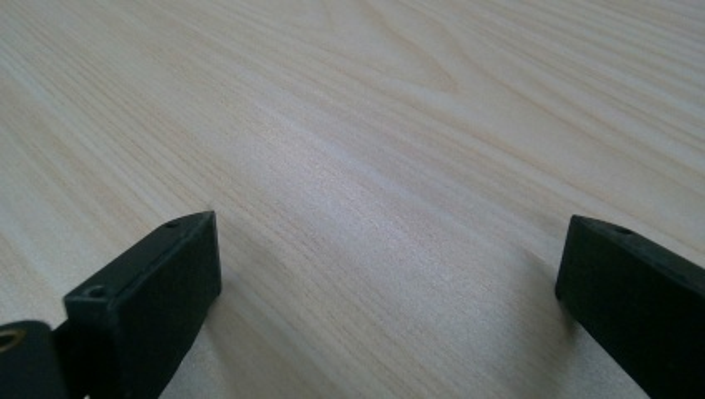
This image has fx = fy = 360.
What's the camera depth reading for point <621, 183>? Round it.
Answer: 11 centimeters
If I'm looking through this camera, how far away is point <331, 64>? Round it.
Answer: 14 centimeters
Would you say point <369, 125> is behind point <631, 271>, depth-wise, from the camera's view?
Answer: yes
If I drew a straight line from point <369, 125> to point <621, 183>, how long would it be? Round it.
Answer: 8 centimeters
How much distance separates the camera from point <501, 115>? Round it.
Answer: 13 centimeters
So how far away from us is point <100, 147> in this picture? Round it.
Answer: 12 centimeters
